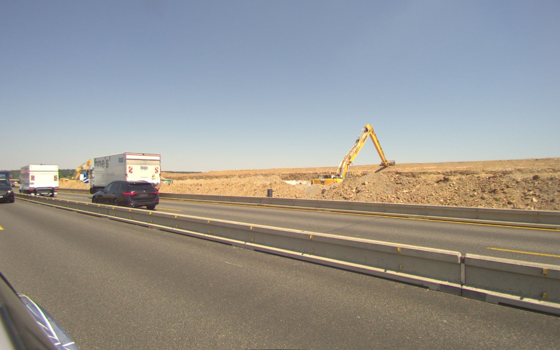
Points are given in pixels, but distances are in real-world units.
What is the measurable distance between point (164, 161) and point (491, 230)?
1931cm

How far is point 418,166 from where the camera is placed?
38.4m

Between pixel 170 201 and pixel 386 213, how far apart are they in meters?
9.33

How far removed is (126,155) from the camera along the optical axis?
64.7ft

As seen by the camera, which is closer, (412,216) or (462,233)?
(462,233)

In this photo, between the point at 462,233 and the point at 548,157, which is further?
the point at 548,157

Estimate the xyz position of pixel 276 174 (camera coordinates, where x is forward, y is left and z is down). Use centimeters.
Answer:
(5365, -9, 5)

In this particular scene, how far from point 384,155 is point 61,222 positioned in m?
37.2

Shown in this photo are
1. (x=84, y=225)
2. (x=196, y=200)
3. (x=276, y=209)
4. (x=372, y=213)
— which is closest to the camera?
(x=84, y=225)

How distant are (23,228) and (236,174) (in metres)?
52.1

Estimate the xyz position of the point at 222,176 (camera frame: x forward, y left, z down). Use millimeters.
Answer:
(63513, 11509, 545)

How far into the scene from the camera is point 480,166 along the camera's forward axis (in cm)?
3350

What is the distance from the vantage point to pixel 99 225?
9938 millimetres

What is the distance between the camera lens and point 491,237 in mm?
7069

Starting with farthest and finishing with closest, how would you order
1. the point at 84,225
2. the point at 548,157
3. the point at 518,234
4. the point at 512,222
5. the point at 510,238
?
1. the point at 548,157
2. the point at 84,225
3. the point at 512,222
4. the point at 518,234
5. the point at 510,238

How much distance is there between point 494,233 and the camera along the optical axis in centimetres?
753

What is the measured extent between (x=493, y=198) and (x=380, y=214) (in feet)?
20.6

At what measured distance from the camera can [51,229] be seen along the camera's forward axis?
9.06 metres

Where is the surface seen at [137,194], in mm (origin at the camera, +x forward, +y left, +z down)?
(12441, 5900, 853)

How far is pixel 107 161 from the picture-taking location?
2219cm

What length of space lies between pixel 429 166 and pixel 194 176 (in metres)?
52.4

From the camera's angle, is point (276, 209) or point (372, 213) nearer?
point (372, 213)

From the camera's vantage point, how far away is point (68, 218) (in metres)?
12.3
